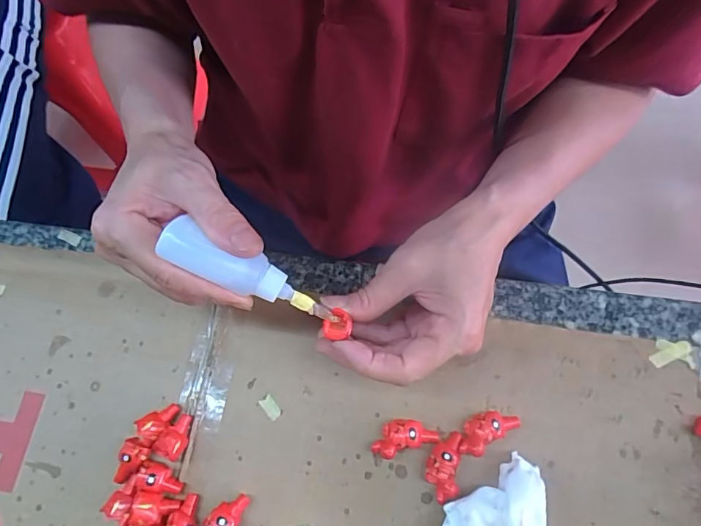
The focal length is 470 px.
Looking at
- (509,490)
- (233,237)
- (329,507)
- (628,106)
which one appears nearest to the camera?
(233,237)

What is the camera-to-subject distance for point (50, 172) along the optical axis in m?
0.659

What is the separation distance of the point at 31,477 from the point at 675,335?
41.3 cm

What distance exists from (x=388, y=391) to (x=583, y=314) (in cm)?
13.9

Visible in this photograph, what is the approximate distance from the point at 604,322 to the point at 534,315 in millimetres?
45

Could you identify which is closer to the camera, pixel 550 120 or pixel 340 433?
pixel 340 433

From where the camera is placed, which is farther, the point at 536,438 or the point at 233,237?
the point at 536,438

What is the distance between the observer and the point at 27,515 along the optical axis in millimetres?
277

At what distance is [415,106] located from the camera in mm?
304

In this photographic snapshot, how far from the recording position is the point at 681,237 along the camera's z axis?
115.0 cm

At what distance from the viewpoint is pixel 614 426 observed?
280mm

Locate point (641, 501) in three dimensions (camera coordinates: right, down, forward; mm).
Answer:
(166, 135, 265)

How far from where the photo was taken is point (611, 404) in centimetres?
28.5

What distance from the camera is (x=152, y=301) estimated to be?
1.038 ft

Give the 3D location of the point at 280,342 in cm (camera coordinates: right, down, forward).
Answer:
(-4.6, 5.2, 30.4)

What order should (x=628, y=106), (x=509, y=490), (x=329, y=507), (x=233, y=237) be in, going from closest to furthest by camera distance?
(x=233, y=237) → (x=509, y=490) → (x=329, y=507) → (x=628, y=106)

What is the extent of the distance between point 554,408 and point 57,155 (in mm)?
715

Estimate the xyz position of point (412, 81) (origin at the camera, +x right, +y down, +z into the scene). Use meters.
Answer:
(0.038, -0.110, 0.284)

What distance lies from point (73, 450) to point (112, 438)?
0.083 ft

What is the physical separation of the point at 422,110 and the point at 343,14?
8.9 centimetres

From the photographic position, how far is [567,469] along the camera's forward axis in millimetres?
273

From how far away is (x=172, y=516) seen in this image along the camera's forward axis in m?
0.259
